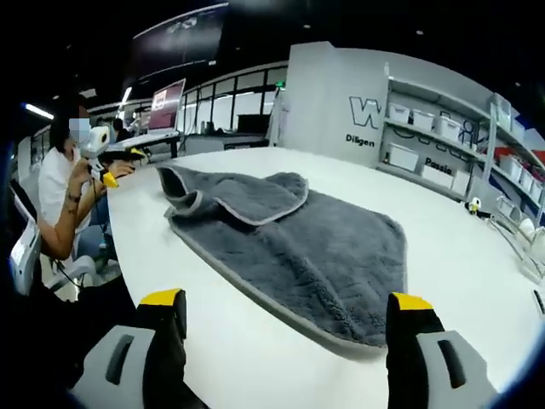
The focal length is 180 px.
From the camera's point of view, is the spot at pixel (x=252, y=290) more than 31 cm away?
No.

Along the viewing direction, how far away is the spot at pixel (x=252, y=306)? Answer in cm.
About 15.2 cm.

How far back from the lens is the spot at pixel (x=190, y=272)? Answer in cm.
About 17.8 cm.

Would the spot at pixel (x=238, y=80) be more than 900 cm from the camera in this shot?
No.

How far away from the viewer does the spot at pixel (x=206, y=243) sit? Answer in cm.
About 22.4 cm.

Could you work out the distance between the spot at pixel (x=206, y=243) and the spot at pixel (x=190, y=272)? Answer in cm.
About 5.3 cm.

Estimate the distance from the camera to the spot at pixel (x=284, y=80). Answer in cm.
About 311.5 cm.

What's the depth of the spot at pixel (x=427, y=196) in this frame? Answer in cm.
About 63.7 cm.

